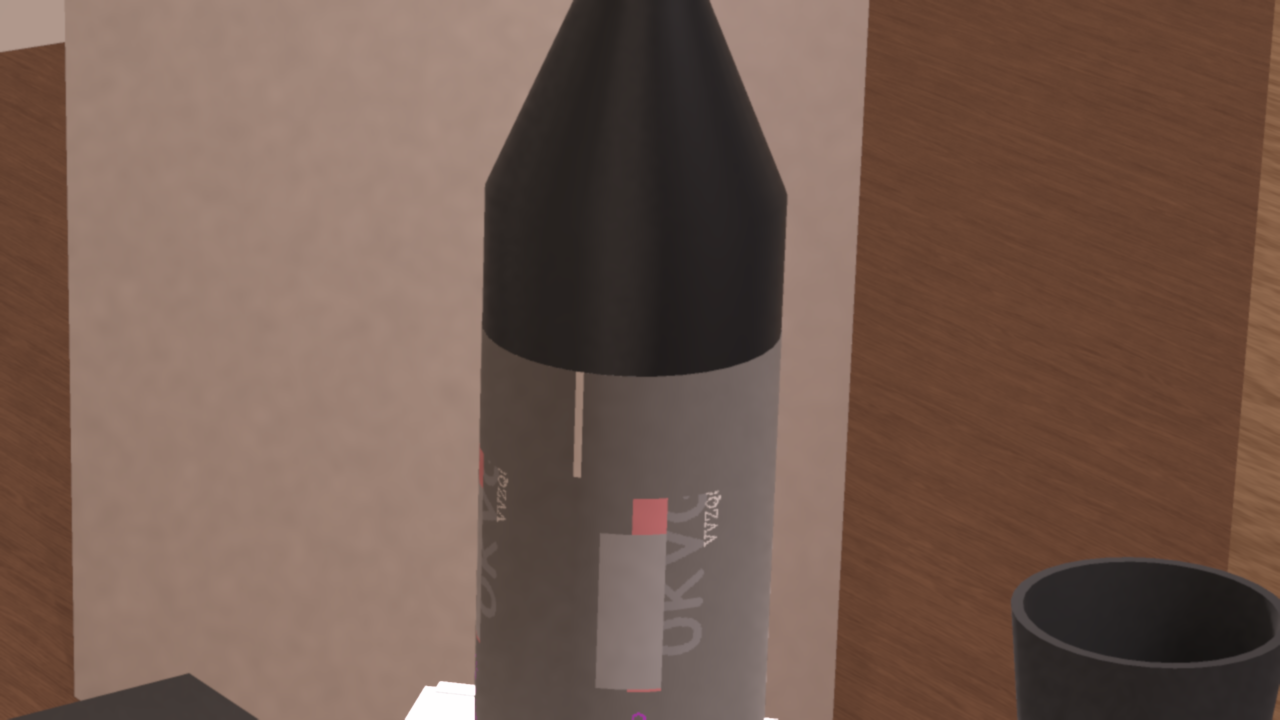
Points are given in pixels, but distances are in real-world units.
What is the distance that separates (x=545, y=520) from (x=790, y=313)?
231.1cm

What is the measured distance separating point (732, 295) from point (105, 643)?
300.9cm

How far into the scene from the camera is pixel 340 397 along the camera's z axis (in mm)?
3598

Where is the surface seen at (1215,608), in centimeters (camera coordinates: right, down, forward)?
(14.6, 6.3, 110.6)

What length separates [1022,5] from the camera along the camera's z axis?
6554 millimetres

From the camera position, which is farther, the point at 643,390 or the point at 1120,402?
the point at 1120,402

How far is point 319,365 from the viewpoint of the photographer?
3.62 m

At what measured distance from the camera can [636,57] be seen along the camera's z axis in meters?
1.06

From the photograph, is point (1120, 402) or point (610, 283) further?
point (1120, 402)

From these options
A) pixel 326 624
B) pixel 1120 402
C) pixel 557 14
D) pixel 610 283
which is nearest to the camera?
pixel 610 283

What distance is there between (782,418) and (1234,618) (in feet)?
7.60

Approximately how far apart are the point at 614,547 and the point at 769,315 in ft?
0.23

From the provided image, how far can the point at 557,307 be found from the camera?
3.494 feet

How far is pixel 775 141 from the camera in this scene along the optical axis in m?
3.33

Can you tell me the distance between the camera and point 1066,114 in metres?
6.02

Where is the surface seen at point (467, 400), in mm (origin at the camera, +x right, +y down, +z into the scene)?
(-137, 32, 3441)

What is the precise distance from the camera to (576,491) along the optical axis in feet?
3.54

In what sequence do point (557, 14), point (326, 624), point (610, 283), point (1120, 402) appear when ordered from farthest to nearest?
point (1120, 402), point (326, 624), point (557, 14), point (610, 283)

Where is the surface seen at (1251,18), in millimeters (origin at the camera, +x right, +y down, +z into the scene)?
(919, -513, 6525)

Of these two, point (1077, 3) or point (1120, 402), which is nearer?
point (1120, 402)

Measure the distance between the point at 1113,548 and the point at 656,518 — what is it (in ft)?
11.44

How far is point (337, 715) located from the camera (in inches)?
145.56

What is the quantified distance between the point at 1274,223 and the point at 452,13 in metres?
0.65
